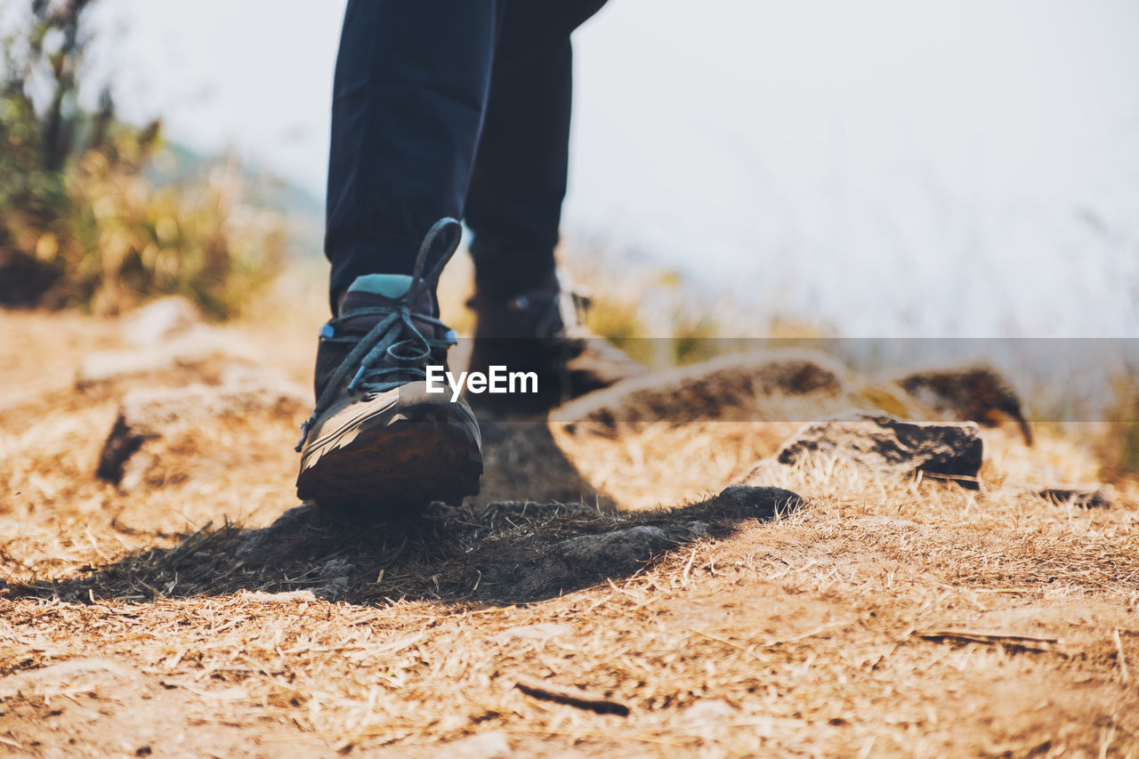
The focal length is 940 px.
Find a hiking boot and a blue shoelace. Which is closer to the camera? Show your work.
Hiking boot: pixel (387, 399), depth ≈ 50.9 cm
Blue shoelace: pixel (390, 335), depth ≈ 57.3 cm
Depths: 50.9 < 57.3
Closer to the camera: hiking boot
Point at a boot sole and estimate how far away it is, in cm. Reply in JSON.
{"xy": [397, 466], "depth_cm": 52.8}
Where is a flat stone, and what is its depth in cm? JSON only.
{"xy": [891, 445], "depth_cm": 73.0}
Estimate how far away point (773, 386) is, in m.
1.03
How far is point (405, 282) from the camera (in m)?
0.59
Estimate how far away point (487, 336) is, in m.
1.00
